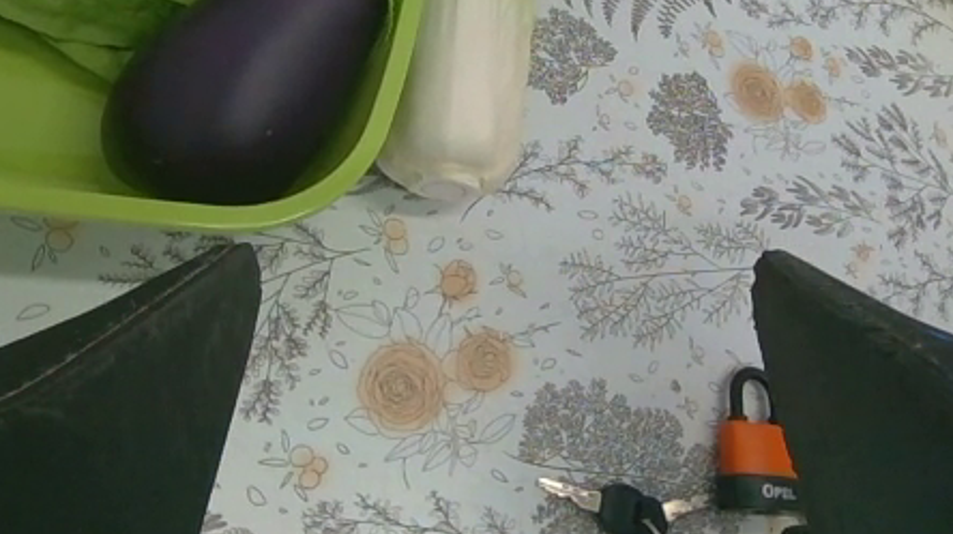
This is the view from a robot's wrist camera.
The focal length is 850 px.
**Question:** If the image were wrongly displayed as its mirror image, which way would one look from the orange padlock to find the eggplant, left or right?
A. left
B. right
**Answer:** B

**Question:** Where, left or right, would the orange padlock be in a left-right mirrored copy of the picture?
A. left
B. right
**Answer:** A

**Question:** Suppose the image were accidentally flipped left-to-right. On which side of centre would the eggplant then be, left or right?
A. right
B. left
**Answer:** A

